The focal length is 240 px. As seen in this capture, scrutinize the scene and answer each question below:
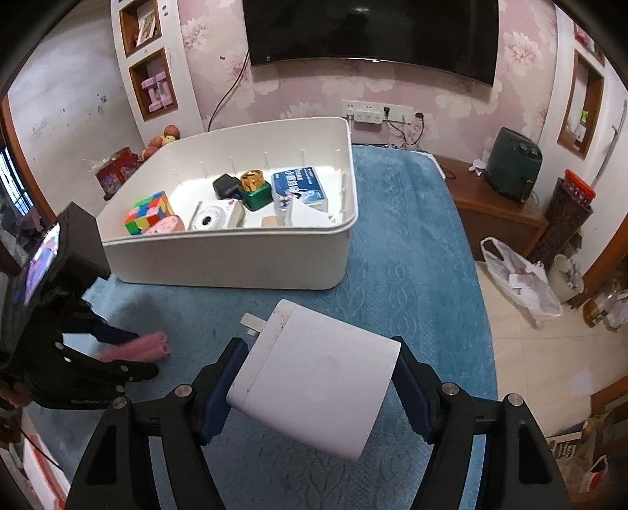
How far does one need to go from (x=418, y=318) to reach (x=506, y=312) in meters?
1.040

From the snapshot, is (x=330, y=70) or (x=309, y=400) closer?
(x=309, y=400)

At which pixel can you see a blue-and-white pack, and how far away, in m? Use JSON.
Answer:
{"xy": [298, 184], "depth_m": 0.269}

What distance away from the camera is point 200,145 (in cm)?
31.7

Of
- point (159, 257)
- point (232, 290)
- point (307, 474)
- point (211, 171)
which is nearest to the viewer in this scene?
point (307, 474)

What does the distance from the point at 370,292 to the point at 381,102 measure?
105.1 centimetres

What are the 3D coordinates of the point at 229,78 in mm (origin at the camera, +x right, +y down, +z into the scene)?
(-426, -960, 812)

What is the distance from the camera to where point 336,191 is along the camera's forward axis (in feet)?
1.015

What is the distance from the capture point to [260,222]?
28.3 centimetres

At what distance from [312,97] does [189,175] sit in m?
0.861

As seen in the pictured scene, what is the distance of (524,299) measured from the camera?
836mm

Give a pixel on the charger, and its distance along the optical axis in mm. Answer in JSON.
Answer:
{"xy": [314, 373], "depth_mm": 83}

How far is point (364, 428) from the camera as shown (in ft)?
0.235

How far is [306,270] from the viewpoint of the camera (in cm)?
19.3

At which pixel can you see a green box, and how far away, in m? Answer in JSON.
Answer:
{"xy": [257, 196], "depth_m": 0.286}

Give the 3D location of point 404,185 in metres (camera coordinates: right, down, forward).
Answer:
(0.124, -0.133, 0.316)

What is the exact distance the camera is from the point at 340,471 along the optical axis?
0.427 ft

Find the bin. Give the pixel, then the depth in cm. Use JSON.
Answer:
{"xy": [236, 259], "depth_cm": 18.1}

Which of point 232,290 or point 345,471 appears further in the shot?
point 232,290

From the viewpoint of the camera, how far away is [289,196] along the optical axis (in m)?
0.257

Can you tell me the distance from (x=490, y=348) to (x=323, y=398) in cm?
18.2

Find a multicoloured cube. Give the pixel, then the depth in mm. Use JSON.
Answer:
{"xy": [149, 214], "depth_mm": 234}
